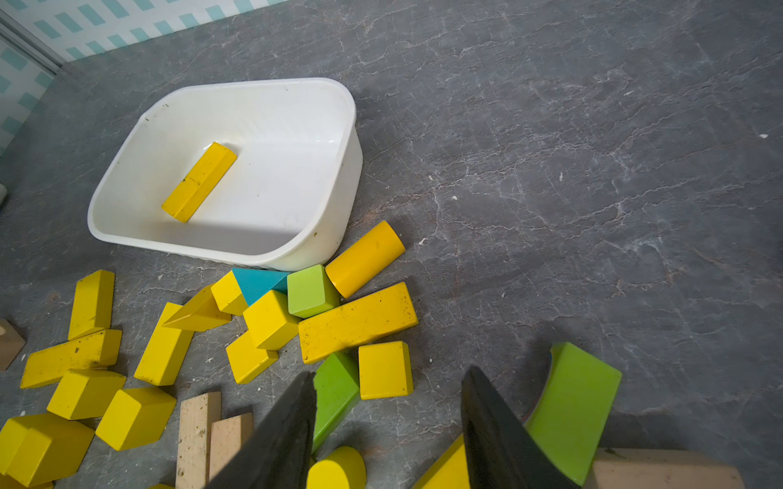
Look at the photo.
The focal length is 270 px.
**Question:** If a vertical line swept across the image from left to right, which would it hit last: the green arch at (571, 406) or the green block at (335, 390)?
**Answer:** the green arch

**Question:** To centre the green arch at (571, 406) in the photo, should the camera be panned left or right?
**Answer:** right

